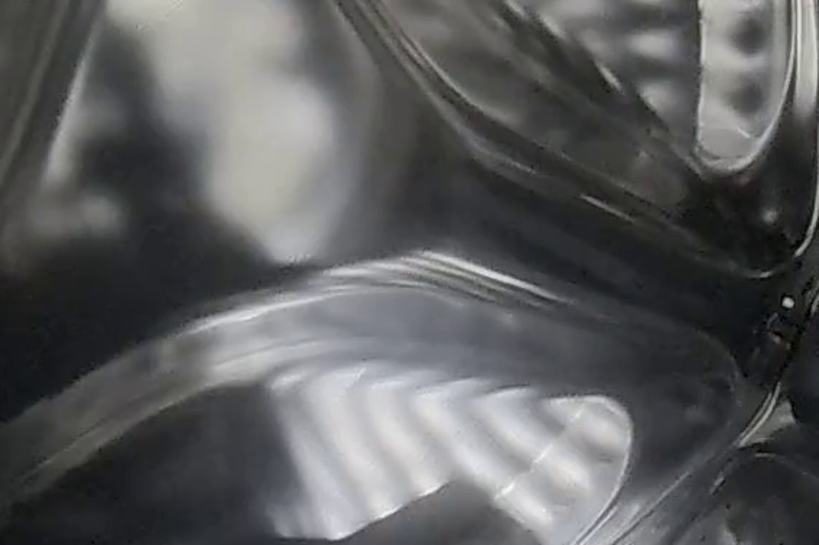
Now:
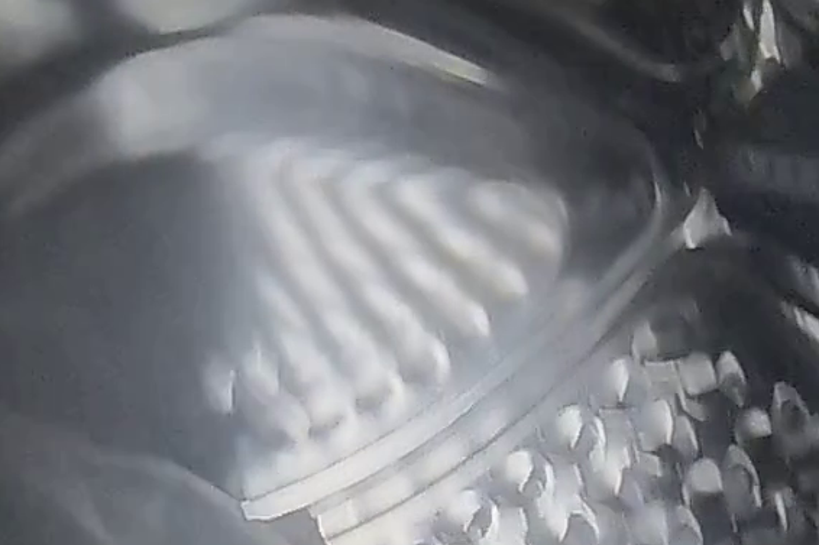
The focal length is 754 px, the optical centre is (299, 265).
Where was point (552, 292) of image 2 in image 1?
[618, 495]
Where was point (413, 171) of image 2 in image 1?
[486, 389]
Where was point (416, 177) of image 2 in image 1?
[489, 394]
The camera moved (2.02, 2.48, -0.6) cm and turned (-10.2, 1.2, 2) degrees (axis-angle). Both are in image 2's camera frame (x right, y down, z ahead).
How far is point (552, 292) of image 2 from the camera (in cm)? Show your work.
In image 1: (618, 495)
Lens distortion: too large to triangulate
Depth by eye ≈ 30.4 cm
